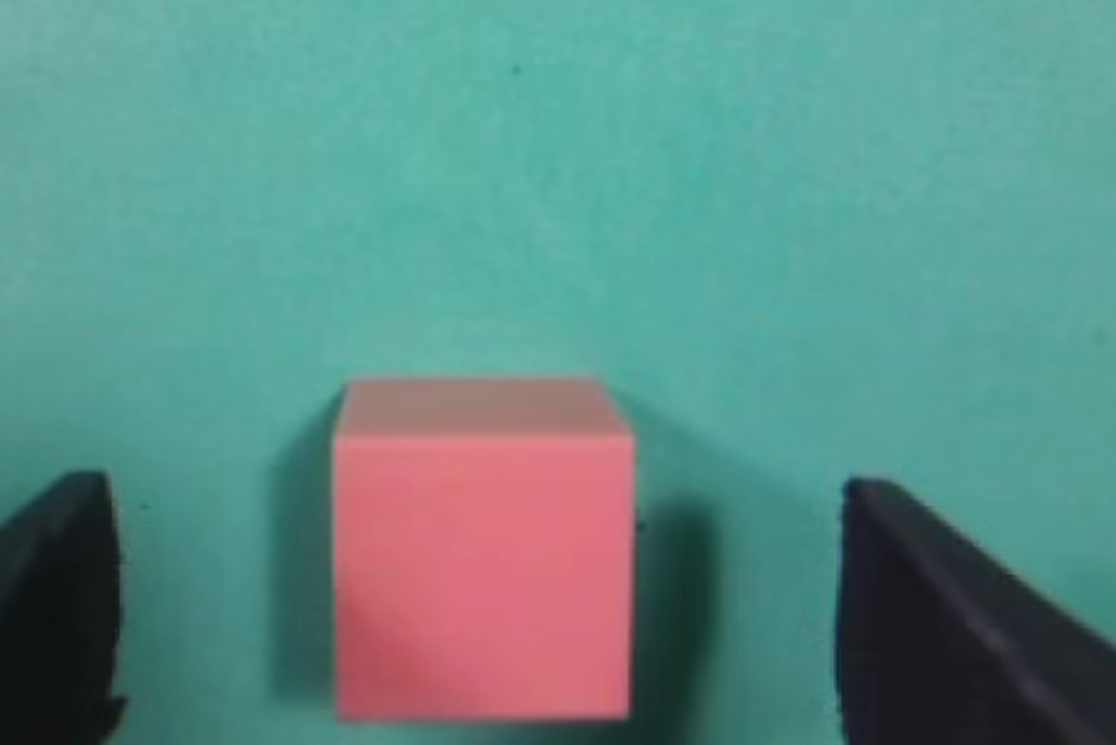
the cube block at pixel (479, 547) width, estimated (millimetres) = 34
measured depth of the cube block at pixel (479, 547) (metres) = 0.141
